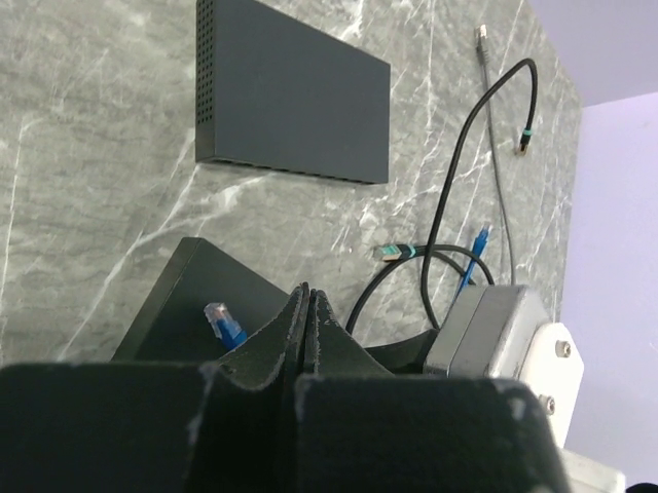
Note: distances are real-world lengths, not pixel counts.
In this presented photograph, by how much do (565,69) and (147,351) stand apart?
2.731 feet

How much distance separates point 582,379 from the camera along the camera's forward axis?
710 mm

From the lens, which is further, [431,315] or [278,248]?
[431,315]

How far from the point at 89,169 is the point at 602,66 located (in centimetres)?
83.6

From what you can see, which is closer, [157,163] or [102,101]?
[102,101]

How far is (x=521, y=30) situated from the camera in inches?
22.85

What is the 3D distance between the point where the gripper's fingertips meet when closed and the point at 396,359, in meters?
0.063

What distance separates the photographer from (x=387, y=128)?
331mm

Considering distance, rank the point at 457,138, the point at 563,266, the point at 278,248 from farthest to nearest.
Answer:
the point at 563,266 → the point at 457,138 → the point at 278,248

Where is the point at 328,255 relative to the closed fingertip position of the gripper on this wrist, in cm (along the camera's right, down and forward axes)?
(0.7, -1.3, 17.7)

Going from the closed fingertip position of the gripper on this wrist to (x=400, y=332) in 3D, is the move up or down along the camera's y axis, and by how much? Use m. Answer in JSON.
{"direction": "down", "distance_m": 0.064}

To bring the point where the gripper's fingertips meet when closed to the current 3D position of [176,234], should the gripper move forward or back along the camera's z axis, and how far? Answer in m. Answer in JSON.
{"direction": "forward", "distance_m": 0.090}

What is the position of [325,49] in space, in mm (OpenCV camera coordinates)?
(-2, -141, 282)

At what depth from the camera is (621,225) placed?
0.727 metres

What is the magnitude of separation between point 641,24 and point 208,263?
2.439 ft

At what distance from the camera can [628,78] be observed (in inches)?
28.47

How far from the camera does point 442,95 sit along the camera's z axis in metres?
0.437

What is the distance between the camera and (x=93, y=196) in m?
0.208

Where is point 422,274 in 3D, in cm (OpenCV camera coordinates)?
(9.7, 2.6, 41.5)

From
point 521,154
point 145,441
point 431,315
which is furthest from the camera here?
point 521,154

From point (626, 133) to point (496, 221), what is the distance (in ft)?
1.485

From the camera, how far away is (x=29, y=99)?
0.188 meters

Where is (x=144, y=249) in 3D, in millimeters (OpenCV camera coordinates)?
(-104, 0, 227)

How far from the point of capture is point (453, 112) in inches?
17.91

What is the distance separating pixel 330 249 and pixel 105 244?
0.167m

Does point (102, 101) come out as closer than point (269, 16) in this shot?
Yes

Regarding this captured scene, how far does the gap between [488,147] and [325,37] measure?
31.5cm
